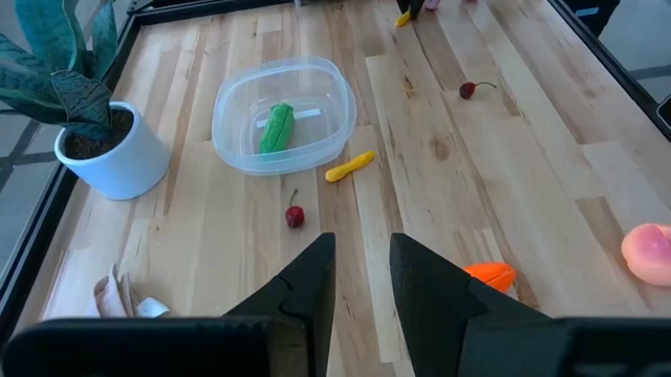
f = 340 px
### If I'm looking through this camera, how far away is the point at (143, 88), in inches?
21.5

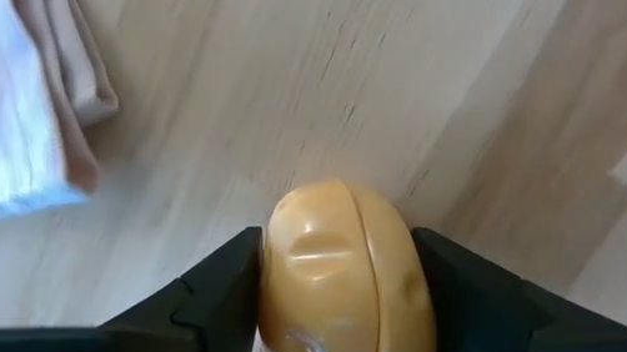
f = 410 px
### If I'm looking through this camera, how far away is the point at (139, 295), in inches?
5.0

